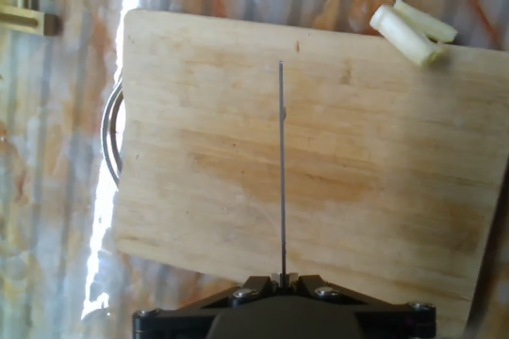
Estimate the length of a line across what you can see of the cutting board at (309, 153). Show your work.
True size ≈ 32.7 cm
Opposite edges: (126, 108), (496, 199)
Size in the image = √((496 − 126)² + (199 − 108)²) = 381 px
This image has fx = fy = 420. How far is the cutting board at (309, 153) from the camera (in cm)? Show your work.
Depth = focal length × true size ÷ size in the image = 420 × 32.7 ÷ 381 = 36.0 cm
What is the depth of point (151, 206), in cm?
40.9
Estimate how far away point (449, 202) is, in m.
0.34
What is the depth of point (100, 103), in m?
0.42
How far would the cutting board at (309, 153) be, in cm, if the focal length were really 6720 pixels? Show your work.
Depth = focal length × true size ÷ size in the image = 6720 × 32.7 ÷ 381 = 576.8 cm
